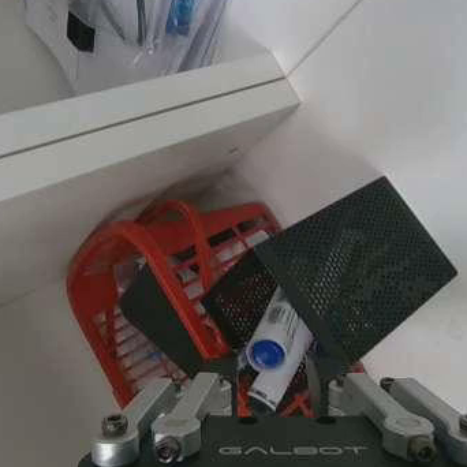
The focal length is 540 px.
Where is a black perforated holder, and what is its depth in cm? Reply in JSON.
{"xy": [355, 266], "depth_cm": 27.5}
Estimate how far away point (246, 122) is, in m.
0.311
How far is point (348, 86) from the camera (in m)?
0.309
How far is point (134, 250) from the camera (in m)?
0.435
